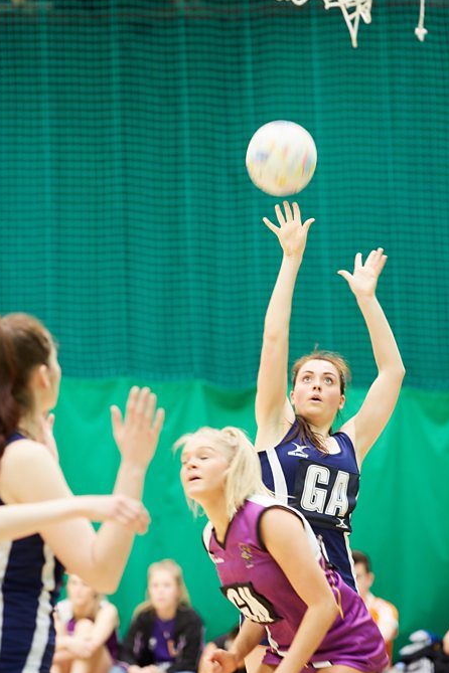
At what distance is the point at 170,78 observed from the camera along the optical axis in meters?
21.1

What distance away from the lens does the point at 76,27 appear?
21428 mm

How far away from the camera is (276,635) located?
25.4ft

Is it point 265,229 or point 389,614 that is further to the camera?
point 265,229

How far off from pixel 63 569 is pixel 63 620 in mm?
10980

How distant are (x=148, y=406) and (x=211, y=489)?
2124mm

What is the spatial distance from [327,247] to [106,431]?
2839 millimetres

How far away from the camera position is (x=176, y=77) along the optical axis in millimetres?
21101

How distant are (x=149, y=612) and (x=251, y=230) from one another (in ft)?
16.9

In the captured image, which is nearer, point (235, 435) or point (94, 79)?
point (235, 435)

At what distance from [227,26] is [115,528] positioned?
16601 millimetres

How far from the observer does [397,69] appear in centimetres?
2052

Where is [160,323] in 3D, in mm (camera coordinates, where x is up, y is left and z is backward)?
(126, 615, -20141)

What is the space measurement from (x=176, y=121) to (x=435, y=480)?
4.80 m

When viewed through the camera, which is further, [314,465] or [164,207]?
[164,207]

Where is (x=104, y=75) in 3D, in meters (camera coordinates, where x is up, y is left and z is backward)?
(2.65, 1.22, -21.24)

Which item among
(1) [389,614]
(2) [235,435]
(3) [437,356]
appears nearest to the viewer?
(2) [235,435]

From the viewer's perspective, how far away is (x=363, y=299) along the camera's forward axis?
9608 millimetres

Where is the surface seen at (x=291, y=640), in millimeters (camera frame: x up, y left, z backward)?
(-1113, -245, -7664)

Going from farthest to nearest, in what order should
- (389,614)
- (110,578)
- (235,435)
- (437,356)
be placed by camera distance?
(437,356) → (389,614) → (235,435) → (110,578)

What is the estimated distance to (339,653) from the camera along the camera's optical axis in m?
7.66

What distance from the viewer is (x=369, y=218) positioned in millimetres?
20026

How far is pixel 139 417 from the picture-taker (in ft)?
17.3
